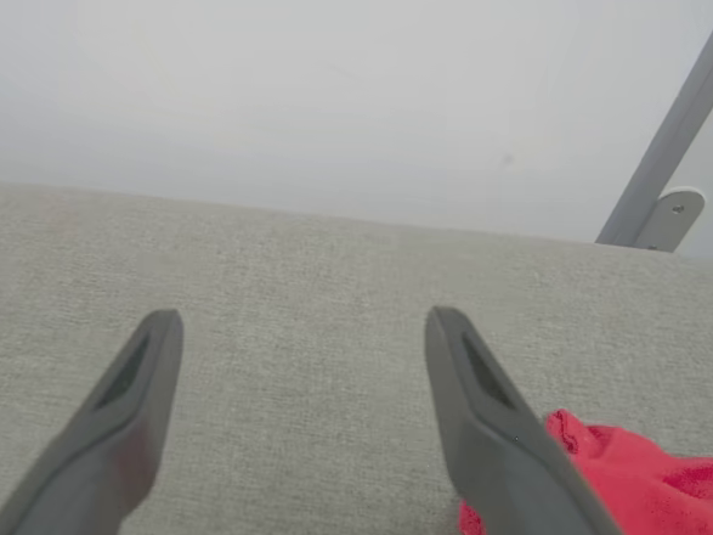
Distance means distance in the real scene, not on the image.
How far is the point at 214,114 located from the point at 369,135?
0.133 m

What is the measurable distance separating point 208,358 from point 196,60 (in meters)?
0.274

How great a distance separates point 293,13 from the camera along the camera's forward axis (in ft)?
1.392

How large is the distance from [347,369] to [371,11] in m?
0.267

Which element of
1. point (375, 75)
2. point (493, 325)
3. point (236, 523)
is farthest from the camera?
point (375, 75)

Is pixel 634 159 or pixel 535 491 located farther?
pixel 634 159

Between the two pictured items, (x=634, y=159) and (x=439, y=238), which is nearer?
(x=439, y=238)

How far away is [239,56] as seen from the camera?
17.73 inches

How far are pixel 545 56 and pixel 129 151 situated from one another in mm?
356

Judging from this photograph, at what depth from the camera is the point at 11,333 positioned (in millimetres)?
277

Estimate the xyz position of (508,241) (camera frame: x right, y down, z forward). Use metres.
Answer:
(0.090, -0.016, 0.374)

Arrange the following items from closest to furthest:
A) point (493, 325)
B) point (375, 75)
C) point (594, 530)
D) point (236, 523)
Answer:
1. point (594, 530)
2. point (236, 523)
3. point (493, 325)
4. point (375, 75)

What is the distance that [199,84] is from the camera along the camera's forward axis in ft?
1.538

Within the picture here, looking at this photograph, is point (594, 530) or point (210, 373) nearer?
point (594, 530)

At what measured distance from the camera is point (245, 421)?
0.867 ft

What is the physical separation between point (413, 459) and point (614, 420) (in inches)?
3.93

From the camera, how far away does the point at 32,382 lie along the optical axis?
0.261 m

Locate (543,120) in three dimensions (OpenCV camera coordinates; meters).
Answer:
(0.147, -0.117, 0.488)

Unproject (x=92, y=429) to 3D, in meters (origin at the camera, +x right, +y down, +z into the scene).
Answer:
(-0.035, 0.022, 0.078)

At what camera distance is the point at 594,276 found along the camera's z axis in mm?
365

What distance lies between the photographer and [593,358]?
31.9 centimetres

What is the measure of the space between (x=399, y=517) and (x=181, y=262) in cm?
17.0

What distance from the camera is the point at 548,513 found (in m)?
0.075
